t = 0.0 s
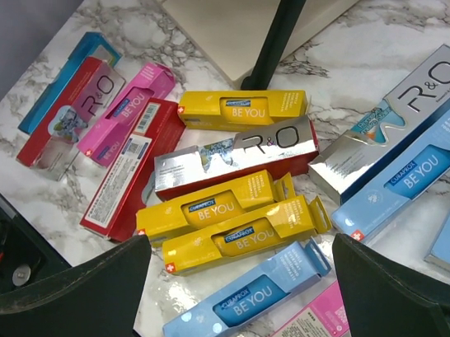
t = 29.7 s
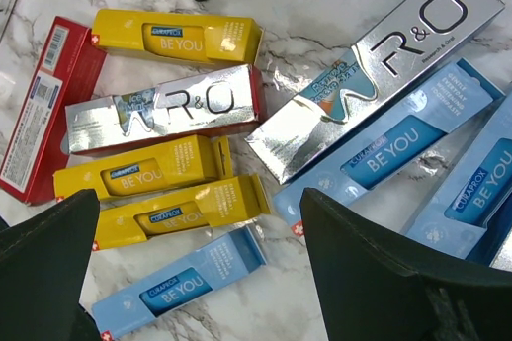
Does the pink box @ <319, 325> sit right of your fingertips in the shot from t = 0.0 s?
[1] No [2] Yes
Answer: 2
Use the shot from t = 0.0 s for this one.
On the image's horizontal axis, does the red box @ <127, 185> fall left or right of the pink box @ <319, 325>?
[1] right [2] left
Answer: 2
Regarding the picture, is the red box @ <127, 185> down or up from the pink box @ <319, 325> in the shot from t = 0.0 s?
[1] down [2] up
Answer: 2
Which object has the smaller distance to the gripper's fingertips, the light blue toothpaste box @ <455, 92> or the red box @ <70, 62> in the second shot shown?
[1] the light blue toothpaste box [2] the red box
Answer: 1
